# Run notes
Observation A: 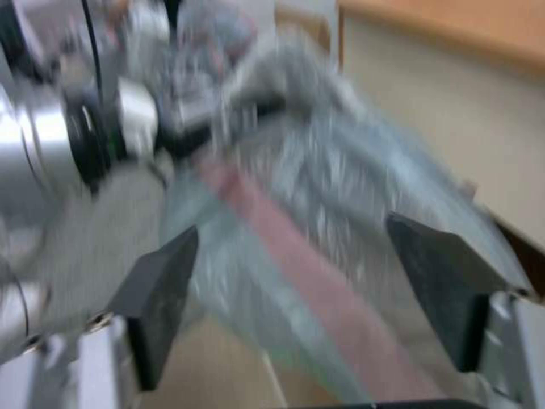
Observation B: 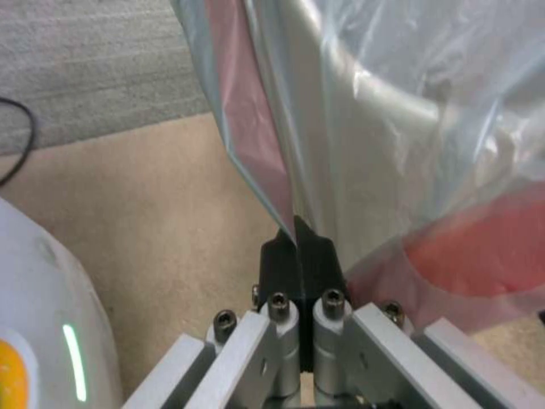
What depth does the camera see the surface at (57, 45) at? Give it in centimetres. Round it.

61cm

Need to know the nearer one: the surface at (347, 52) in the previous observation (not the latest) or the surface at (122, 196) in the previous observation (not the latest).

The surface at (347, 52) in the previous observation (not the latest)

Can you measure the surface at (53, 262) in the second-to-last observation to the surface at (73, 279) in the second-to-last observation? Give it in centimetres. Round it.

13cm

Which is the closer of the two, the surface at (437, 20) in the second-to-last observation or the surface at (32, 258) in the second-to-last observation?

The surface at (437, 20) in the second-to-last observation

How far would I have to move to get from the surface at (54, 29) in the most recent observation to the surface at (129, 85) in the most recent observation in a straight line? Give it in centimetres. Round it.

20cm

